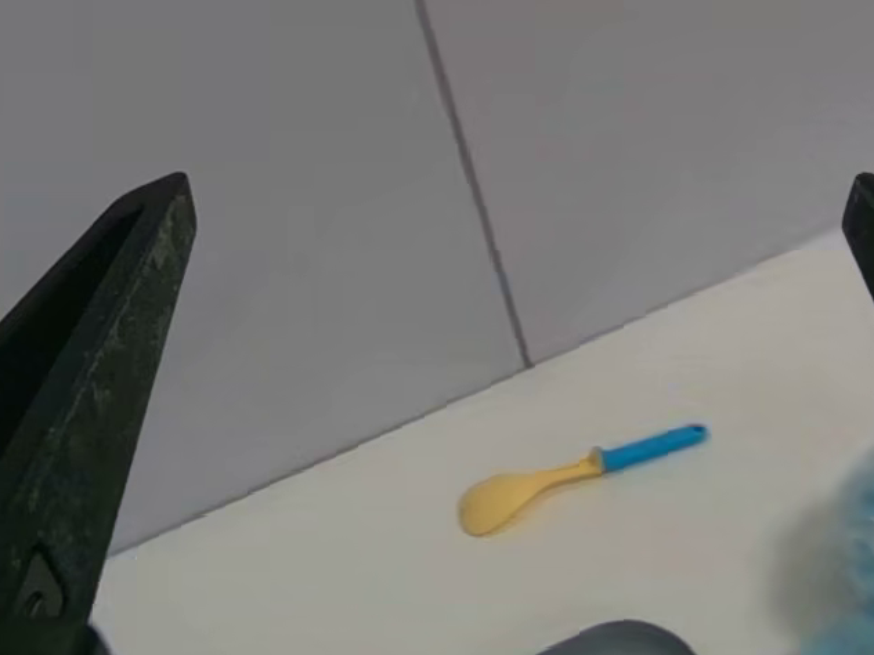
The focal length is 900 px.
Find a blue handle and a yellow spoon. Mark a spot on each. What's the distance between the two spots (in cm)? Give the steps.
Blue handle: pixel (676, 440), depth ≈ 60.2 cm
Yellow spoon: pixel (493, 502), depth ≈ 60.2 cm
Gap in the image plane ≈ 13.1 cm
Depth gap = 60.2 − 60.2 = 0.0 cm
Total distance = √(gap in the image plane² + depth gap²) = √(13.1² + 0.0²) = 13.1 cm
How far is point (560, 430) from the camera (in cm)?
64.8
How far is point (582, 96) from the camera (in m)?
0.59
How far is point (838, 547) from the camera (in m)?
0.52
